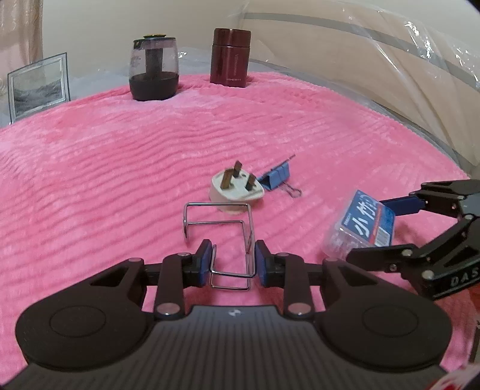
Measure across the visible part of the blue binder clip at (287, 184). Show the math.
Actual size ≈ 4.3 cm
Endpoints: (275, 166), (295, 197)
Apparent size = sqrt((295 - 275)^2 + (197 - 166)^2) = 37 px
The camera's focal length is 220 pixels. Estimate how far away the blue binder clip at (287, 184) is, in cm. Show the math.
Depth = focal length * actual size / apparent size = 220 * 4.3 / 37 = 25.6 cm
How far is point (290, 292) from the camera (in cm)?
7.1
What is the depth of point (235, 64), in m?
0.565
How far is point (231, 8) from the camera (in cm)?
112.7
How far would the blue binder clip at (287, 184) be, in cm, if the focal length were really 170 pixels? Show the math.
Depth = focal length * actual size / apparent size = 170 * 4.3 / 37 = 19.8 cm
